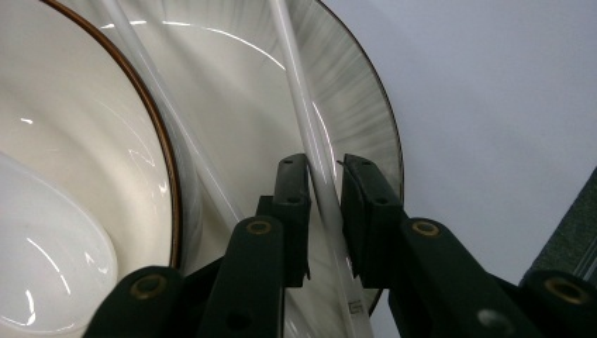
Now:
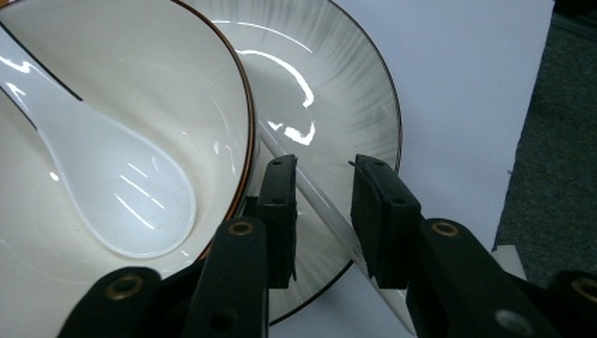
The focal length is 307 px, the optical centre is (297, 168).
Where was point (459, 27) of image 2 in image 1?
[510, 100]
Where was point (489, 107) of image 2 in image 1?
[508, 214]
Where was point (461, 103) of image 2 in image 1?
[478, 200]
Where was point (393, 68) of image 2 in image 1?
[415, 133]
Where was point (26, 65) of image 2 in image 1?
out of view
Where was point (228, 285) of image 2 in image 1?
on the gripper
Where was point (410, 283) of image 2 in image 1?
on the gripper
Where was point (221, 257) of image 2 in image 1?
on the gripper
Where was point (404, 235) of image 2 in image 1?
on the gripper
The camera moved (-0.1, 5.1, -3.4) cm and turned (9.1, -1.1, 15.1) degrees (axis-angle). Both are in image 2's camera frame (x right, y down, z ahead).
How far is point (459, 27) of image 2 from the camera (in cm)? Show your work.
In image 1: (510, 100)
Lens distortion: small
Corrected for the turn = (510, 100) rotated by (-9.1, 1.1, -15.1) degrees = (493, 97)
Parallax in y = 97 - 27 = 70 px
Pixels from centre = 97 - 168 = -71 px
Depth = (focal length × move down - pixels from centre × move ahead) / parallax = (307 × 5.1 - (-71) × (-3.4)) / 70 = (1565.7 - 241.4) / 70 = 1324.3 / 70 = 18.9 cm
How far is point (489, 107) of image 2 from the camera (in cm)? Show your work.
In image 1: (508, 214)
Lens distortion: small
Corrected for the turn = (508, 214) rotated by (-9.1, 1.1, -15.1) degrees = (533, 205)
Parallax in y = 205 - 107 = 98 px
Pixels from centre = 205 - 168 = 37 px
Depth = (focal length × move down - pixels from centre × move ahead) / parallax = (307 × 5.1 - 37 × (-3.4)) / 98 = (1565.7 - (-125.8)) / 98 = 1691.5 / 98 = 17.3 cm
